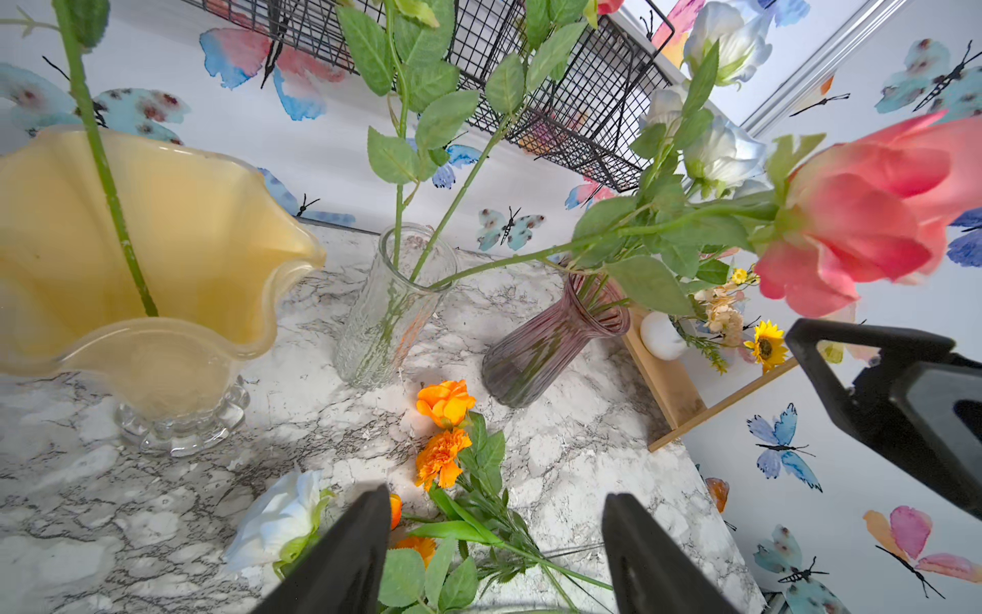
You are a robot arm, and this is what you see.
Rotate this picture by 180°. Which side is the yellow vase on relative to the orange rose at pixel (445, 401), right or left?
Right.
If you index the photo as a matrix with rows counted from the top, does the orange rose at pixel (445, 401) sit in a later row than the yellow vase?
Yes.
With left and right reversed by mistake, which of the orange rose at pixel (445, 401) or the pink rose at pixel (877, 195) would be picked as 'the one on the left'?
The pink rose.
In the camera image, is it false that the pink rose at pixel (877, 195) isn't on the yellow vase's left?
No.
